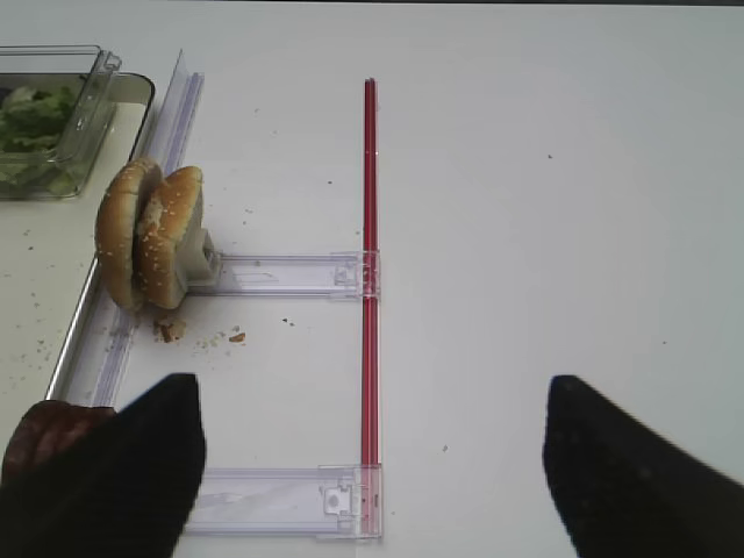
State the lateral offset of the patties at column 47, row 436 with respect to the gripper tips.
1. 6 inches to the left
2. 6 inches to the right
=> 1
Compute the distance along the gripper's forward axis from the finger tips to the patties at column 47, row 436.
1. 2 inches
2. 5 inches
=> 2
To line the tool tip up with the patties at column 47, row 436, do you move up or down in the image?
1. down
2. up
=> 1
